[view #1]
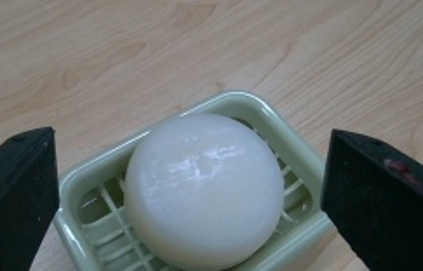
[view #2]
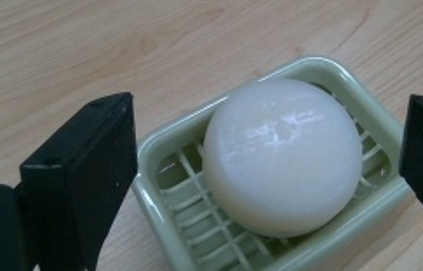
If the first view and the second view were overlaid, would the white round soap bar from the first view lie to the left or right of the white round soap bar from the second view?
left
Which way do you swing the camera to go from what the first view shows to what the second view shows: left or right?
left
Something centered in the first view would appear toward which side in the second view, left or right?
right
